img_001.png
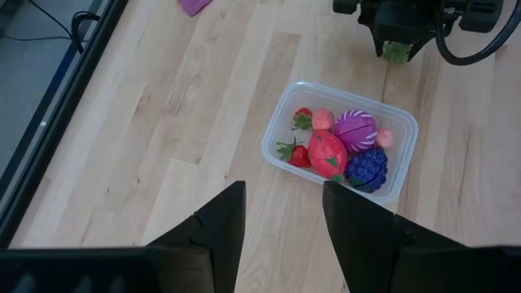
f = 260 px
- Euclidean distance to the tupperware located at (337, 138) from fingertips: 0.24 metres
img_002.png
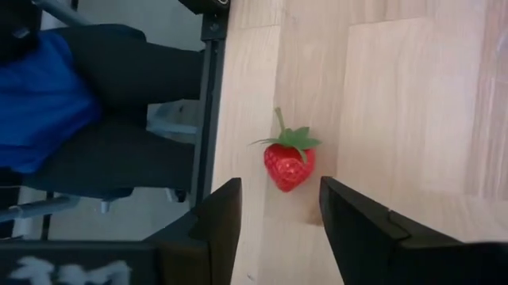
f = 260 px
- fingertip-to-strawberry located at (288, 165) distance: 0.04 metres
